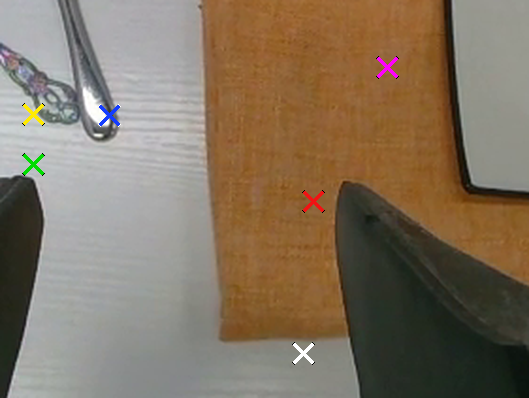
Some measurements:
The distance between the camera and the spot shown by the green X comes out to 14 inches.
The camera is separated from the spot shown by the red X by 14 inches.
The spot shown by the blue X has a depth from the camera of 14 inches.
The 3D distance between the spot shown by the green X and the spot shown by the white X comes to 6 inches.
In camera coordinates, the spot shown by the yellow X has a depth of 14 inches.
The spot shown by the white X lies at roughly 14 inches from the camera.
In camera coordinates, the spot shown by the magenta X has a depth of 14 inches.
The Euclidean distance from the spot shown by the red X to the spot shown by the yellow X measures 6 inches.
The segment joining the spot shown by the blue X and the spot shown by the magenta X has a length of 5 inches.
